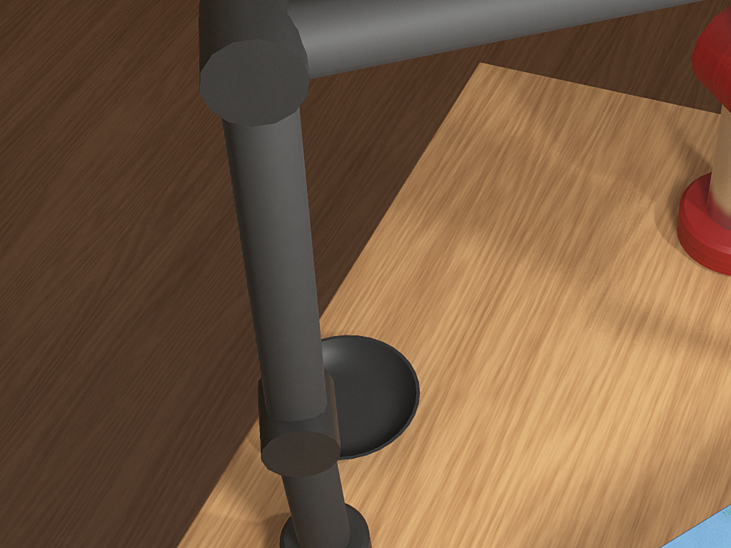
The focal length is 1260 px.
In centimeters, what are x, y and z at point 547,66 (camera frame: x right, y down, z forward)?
(38.5, -44.0, 266.0)

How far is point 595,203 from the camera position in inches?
47.42

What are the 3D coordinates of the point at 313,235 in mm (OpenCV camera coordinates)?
(-98, -74, 2384)

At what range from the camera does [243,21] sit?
58.5 cm

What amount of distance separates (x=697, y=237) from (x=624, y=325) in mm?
106

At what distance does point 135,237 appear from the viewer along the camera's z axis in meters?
2.42

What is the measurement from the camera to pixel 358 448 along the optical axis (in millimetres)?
1029

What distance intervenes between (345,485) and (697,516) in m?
0.28

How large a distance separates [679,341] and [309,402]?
0.42m

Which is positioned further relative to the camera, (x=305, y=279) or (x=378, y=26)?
(x=305, y=279)

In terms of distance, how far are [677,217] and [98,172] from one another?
5.351 feet

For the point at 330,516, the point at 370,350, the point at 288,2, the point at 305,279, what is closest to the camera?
the point at 288,2

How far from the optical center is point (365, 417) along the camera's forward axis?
3.459ft

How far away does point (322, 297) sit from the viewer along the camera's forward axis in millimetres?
2276

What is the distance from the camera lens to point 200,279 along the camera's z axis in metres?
2.33

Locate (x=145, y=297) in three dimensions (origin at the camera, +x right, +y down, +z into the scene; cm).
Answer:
(-40.4, 4.4, 231.4)

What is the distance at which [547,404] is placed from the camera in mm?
1051

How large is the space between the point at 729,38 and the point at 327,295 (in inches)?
52.76

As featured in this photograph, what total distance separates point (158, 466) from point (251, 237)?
1.44 meters

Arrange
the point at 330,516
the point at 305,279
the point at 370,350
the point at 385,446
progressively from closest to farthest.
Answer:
the point at 305,279 < the point at 330,516 < the point at 385,446 < the point at 370,350

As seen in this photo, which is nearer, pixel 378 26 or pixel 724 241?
pixel 378 26

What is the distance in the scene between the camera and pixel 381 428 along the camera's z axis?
1044 millimetres
